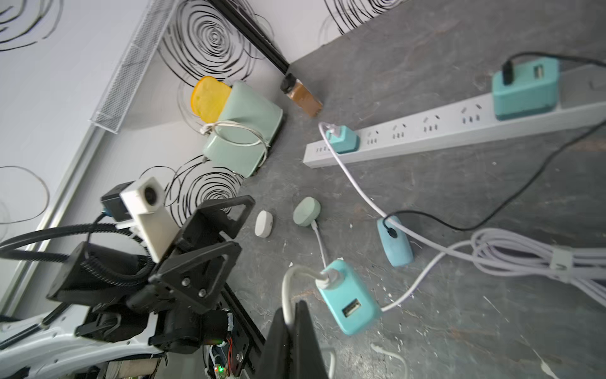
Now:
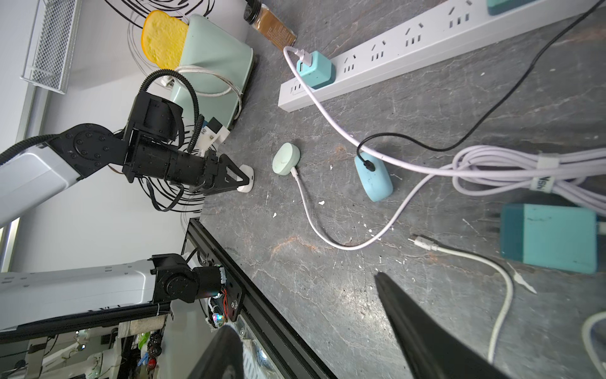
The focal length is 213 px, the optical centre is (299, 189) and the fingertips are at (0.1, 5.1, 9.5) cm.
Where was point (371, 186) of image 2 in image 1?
[392, 251]
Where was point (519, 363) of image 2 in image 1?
out of view
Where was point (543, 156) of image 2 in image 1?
[558, 248]
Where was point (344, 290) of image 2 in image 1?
[361, 357]
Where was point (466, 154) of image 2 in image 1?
[483, 234]
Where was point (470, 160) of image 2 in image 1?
[488, 241]
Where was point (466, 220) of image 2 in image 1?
[487, 298]
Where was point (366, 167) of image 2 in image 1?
[389, 234]
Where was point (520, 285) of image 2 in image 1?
[548, 375]
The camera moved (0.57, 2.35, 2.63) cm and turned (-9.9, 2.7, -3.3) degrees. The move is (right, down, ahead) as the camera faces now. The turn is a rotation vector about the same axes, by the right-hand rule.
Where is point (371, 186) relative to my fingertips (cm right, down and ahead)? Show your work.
Same point in image 1: (392, 251)
Lens distortion: small, but non-square pixels can throw off triangulation
Estimated depth ≈ 26.4 cm
Right of the camera = (x - centre x) * depth / focal length = (371 - 299) * 26.4 / 213 = 8.9 cm
Down from the camera = (y - centre y) * depth / focal length = (186 - 189) * 26.4 / 213 = -0.4 cm
Offset = (right, down, depth) - fingertips = (8.9, -0.4, 26.4) - (0.1, 5.1, 9.5) = (8.8, -5.5, 16.9) cm
Between the fingers? no
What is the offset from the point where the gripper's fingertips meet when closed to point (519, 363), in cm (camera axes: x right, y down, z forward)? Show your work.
Same point in image 1: out of view, so can't triangulate
Estimated depth ≈ 17.1 cm
Right of the camera ≈ 17.7 cm
Down from the camera ≈ 13.2 cm
Offset = (right, down, depth) - fingertips = (17.7, 13.2, 17.1) - (0.1, 5.1, 9.5) = (17.6, 8.1, 7.6) cm
Between the fingers? no
